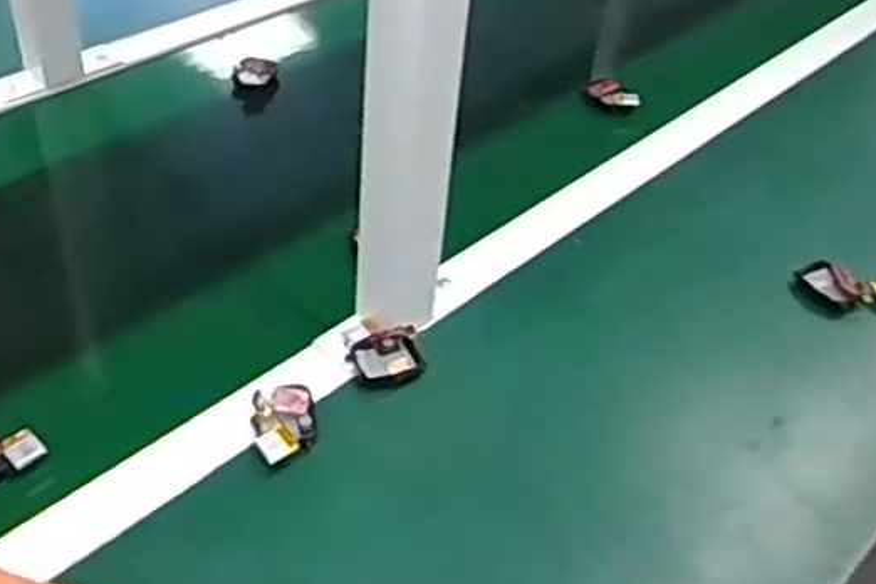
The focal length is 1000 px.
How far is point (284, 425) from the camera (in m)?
0.604
